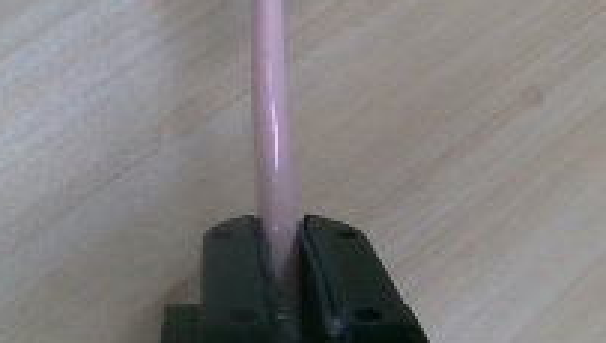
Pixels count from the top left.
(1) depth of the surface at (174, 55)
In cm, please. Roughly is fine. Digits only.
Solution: 13
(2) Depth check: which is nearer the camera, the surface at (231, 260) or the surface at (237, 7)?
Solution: surface at (231, 260)
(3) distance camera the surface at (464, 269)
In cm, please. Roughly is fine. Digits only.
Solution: 15
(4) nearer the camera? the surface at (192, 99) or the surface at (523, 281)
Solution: surface at (192, 99)
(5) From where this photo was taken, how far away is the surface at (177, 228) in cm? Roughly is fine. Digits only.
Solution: 13
